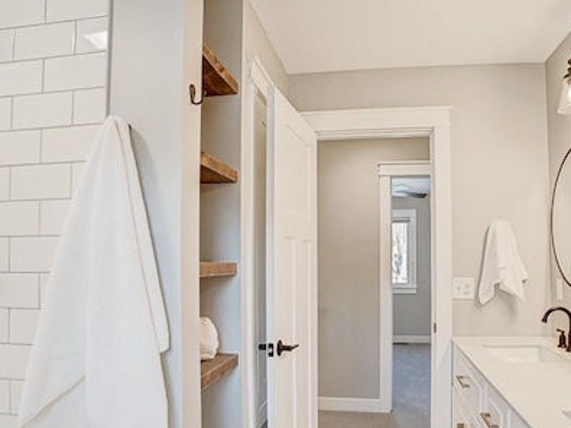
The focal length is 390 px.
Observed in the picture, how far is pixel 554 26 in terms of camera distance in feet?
6.14

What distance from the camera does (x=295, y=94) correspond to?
2.53m

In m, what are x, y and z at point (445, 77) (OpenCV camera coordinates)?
(0.98, -0.81, 2.31)

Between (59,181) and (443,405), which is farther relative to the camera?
(443,405)

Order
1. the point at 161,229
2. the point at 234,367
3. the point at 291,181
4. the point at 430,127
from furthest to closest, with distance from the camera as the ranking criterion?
the point at 430,127
the point at 291,181
the point at 234,367
the point at 161,229

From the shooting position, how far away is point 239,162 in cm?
173

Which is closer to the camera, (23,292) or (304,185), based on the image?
(23,292)

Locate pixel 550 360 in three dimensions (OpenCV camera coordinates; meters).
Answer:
(1.29, 0.72, 1.67)

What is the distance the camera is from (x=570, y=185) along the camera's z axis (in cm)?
183

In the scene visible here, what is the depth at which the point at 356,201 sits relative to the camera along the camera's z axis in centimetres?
350

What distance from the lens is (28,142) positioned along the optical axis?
119 cm

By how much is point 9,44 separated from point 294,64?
1.51m

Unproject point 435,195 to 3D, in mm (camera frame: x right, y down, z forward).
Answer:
(905, -102, 2219)

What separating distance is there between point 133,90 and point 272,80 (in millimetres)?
1203

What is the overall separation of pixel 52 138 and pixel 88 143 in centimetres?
11

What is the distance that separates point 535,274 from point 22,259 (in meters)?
2.34

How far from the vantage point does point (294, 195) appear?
1973mm

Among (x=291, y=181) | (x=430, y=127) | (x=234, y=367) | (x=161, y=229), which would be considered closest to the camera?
(x=161, y=229)

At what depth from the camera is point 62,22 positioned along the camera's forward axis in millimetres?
1201

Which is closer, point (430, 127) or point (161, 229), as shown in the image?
point (161, 229)

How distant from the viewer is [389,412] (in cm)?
320

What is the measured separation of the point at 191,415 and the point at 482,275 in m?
1.76

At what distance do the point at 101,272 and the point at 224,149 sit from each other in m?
0.90
